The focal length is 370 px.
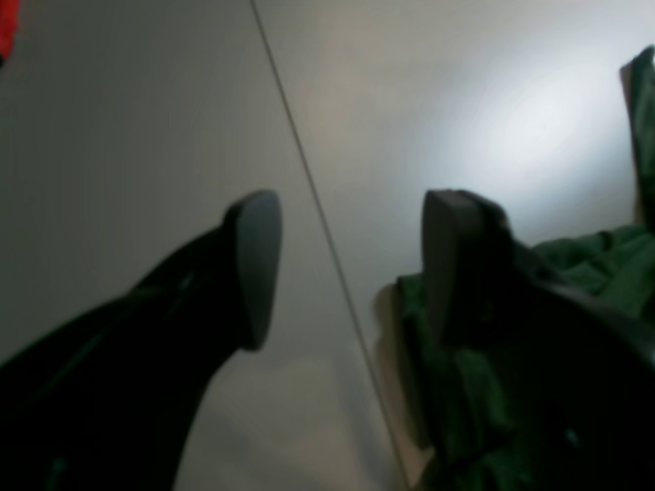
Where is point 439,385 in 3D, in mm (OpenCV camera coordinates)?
(63, 79, 202)

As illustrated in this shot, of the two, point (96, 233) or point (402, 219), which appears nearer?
point (96, 233)

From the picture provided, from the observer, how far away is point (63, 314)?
17.7 centimetres

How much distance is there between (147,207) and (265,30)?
144 mm

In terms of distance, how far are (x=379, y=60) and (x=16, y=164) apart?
0.23 metres

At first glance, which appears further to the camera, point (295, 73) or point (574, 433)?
point (295, 73)

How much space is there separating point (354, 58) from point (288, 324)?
192 mm

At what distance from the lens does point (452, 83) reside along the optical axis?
0.938 ft

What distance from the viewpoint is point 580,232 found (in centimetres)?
27.5

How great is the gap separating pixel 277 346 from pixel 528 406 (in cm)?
14.1

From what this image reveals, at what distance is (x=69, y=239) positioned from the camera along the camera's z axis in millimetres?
187

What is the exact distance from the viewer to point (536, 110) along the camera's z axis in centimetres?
30.2

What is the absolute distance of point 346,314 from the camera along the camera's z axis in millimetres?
210

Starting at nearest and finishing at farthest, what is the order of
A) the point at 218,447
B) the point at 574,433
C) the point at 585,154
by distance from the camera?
the point at 574,433 → the point at 218,447 → the point at 585,154

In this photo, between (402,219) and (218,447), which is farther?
(402,219)

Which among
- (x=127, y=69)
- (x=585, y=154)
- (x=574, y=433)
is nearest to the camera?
(x=574, y=433)

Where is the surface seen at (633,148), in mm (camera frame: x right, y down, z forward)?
(291, -93, 324)

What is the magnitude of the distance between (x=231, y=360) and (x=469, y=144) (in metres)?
0.22

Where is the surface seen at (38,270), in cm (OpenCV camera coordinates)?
(-13.0, 1.1, 18.0)

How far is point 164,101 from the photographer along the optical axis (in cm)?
22.0

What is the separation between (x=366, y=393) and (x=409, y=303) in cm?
5.6

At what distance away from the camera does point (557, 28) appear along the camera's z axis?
1.134 ft

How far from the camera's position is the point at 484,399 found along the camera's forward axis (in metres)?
0.20
